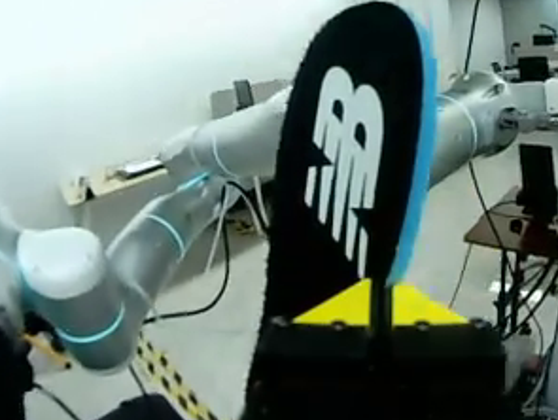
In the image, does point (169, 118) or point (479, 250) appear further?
point (169, 118)

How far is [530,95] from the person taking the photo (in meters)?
0.575

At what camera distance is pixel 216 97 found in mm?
3410

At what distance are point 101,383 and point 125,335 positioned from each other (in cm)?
180.6

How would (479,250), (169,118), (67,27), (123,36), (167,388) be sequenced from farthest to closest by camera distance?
1. (169,118)
2. (123,36)
3. (67,27)
4. (479,250)
5. (167,388)

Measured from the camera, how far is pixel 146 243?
20.27 inches

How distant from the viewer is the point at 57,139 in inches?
104.27

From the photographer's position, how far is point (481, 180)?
10.894ft

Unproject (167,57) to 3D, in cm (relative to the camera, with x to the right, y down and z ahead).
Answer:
(-97.9, -120.0, 306.2)

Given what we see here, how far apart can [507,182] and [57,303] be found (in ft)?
11.868

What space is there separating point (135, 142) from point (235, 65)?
46.40 inches

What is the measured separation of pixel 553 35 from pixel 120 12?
546.8cm

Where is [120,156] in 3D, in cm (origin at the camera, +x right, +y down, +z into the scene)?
(-128.4, -37.1, 298.9)

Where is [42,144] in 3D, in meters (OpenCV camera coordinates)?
(-1.804, -0.380, 2.582)

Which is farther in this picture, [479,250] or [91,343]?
[479,250]

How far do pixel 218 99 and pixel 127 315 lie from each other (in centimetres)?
318.3

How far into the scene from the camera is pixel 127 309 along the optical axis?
1.494 feet

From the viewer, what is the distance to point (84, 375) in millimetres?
1908

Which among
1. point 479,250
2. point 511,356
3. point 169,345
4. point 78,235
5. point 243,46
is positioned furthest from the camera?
point 243,46

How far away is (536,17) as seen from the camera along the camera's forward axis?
4.346 metres

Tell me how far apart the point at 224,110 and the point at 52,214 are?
69.54 inches

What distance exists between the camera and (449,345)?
77 mm

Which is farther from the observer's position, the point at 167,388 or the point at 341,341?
the point at 167,388
